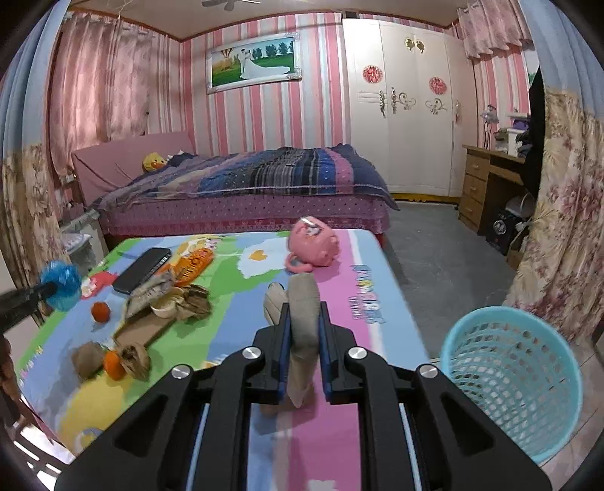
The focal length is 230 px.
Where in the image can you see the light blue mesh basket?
(513, 377)

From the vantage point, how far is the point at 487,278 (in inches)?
42.50

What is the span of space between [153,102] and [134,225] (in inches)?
76.43

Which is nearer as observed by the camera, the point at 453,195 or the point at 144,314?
the point at 144,314

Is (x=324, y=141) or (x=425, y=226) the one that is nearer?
(x=425, y=226)

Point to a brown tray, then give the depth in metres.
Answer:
[143,328], 0.279 metres

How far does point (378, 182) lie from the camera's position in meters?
1.080

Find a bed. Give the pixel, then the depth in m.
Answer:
[241, 189], 1.145 m

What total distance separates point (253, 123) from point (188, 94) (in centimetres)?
117.8

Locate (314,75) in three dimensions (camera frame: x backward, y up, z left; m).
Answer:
(-2.387, 2.205, -0.149)

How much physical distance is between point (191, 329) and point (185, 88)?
3666 mm

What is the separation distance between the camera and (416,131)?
2.062 meters

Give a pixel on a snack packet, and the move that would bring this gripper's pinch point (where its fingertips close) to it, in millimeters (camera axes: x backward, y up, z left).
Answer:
(147,293), offset (-182, -37, 252)

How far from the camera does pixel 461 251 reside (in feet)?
4.533

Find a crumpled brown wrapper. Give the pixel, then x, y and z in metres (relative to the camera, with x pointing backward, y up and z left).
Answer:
[135,360], at (-0.192, -0.130, 0.191)

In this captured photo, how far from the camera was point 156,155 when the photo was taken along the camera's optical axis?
2.066 metres

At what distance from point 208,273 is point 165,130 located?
307.3cm

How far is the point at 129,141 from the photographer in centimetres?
175.6

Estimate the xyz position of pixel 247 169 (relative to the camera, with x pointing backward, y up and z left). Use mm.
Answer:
(-1259, 453, 317)

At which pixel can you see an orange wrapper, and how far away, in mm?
(192,264), 422 mm

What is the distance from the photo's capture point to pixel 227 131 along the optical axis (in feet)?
9.285

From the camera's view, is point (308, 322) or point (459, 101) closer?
point (308, 322)

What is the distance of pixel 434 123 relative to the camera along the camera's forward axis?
197.9 cm
